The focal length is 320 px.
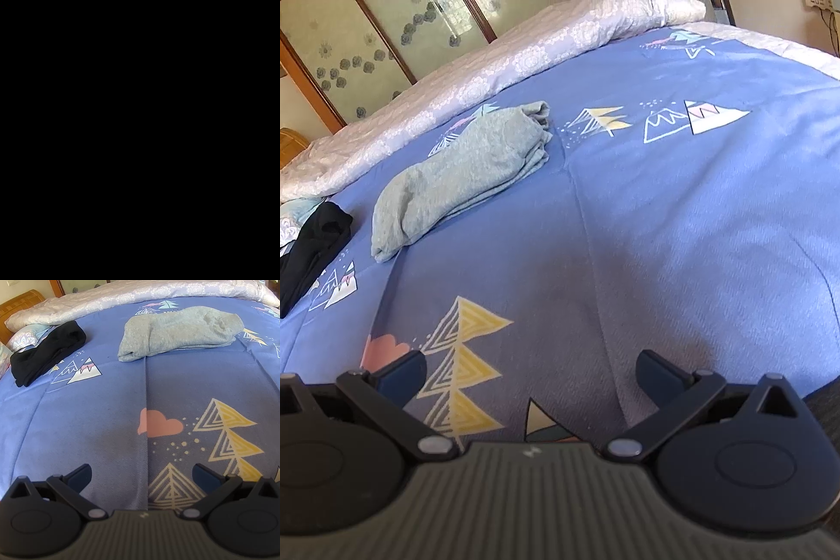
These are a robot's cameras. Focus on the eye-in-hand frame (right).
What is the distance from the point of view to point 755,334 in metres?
0.150

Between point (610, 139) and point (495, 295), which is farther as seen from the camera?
point (610, 139)

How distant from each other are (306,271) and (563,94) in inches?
23.90

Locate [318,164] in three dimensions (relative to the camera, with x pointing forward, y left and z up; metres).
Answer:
(0.997, 1.013, 0.495)

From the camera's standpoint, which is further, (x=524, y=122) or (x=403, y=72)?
(x=403, y=72)

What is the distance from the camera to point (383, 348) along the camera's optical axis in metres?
0.265

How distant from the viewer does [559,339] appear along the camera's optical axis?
0.666 ft

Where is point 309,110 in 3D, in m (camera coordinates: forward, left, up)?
(1.547, 1.814, 1.265)

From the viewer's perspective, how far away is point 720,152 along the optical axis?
263mm

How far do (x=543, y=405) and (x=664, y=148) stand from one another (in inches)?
10.89

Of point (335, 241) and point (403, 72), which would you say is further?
point (403, 72)

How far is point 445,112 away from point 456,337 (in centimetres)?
79.8

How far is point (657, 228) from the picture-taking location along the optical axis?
0.761ft

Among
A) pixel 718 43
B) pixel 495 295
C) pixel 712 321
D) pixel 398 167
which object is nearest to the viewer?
pixel 712 321

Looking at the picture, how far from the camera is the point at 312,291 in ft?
1.469

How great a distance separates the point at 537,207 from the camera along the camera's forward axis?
0.318 metres

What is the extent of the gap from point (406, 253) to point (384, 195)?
110 mm

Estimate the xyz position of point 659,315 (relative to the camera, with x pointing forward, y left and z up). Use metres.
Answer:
(0.184, -0.060, -0.021)

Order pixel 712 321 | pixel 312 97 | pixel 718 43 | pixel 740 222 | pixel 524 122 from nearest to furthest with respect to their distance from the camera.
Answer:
pixel 712 321
pixel 740 222
pixel 524 122
pixel 718 43
pixel 312 97

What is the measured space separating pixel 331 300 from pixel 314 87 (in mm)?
2370

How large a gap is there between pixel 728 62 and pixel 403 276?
0.621 metres

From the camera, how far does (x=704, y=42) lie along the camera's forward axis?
1.673ft

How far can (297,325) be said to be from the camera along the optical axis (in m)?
0.399
